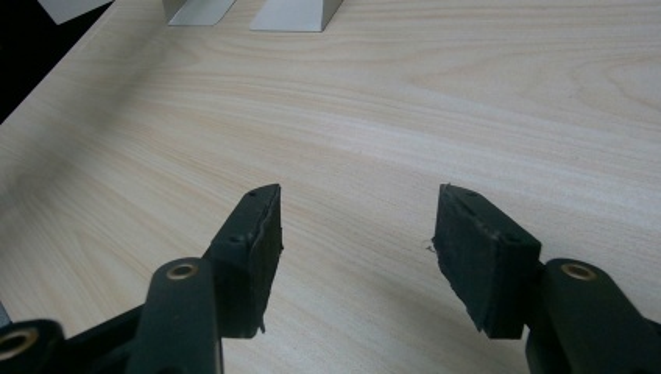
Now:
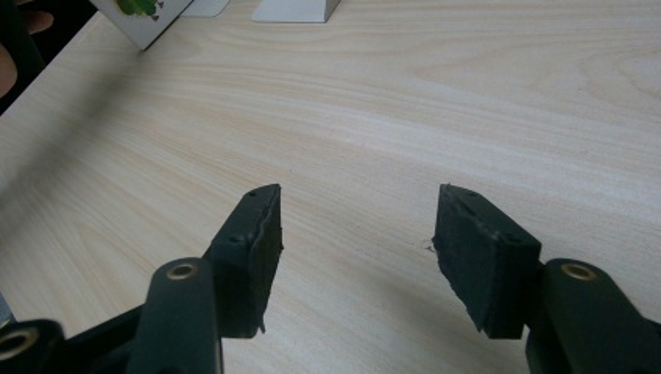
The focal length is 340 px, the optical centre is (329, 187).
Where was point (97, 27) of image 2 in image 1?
[97, 35]
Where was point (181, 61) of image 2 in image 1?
[180, 70]
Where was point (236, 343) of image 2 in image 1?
[235, 349]
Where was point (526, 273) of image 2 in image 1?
on the gripper
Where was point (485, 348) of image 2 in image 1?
[482, 352]
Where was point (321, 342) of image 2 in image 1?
[320, 347]
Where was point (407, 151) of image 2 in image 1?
[403, 158]
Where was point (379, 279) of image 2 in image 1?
[377, 285]
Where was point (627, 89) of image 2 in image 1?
[616, 97]
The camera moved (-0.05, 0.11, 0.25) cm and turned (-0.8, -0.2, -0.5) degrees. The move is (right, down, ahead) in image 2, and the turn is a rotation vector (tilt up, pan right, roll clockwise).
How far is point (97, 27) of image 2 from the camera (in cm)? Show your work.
In image 1: (97, 35)
Lens distortion: small
Without the rotation = (97, 35) rotated by (0.8, 0.2, 0.5) degrees = (99, 28)
Parallax in x = 99 − 97 = 2 px, too small to triangulate
Estimated depth ≈ 43.0 cm
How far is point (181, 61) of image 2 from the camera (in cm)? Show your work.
In image 1: (180, 70)
Lens distortion: small
Without the rotation = (180, 70) rotated by (0.8, 0.2, 0.5) degrees = (182, 64)
Parallax in y = 64 − 61 = 3 px, too small to triangulate
Estimated depth ≈ 30.0 cm
